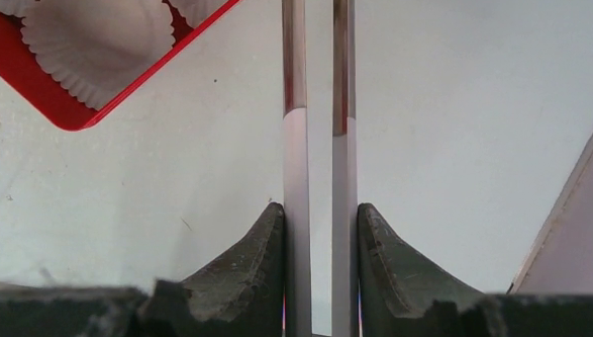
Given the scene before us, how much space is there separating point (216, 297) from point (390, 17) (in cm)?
25.4

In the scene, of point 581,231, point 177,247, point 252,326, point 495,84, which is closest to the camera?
point 252,326

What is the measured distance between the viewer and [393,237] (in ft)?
0.350

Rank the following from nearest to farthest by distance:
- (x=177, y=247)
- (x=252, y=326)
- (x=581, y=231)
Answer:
1. (x=252, y=326)
2. (x=177, y=247)
3. (x=581, y=231)

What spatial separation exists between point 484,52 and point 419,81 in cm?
5.0

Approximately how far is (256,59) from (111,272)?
0.196m

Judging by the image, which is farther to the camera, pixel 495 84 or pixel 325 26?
pixel 495 84

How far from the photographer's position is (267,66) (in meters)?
0.290

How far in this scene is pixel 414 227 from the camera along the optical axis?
349 mm

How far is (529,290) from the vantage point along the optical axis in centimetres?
40.2

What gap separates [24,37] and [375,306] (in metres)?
0.255

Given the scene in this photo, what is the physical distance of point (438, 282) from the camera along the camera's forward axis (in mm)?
79

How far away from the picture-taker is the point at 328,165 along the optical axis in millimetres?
319

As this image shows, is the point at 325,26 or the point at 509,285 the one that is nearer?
the point at 325,26

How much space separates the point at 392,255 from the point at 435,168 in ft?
0.824

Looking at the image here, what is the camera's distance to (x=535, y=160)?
13.16 inches

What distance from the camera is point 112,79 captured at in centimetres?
27.8

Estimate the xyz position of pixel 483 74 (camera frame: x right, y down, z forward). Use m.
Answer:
(0.135, -0.068, 0.304)

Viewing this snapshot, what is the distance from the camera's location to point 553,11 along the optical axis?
29.0cm

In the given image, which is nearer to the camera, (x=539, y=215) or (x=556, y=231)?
(x=539, y=215)

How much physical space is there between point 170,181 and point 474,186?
232 mm

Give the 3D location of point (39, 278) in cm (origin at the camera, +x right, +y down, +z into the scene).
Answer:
(-19.1, 8.2, 33.7)

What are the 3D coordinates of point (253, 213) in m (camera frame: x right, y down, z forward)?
(-0.032, 0.033, 0.332)
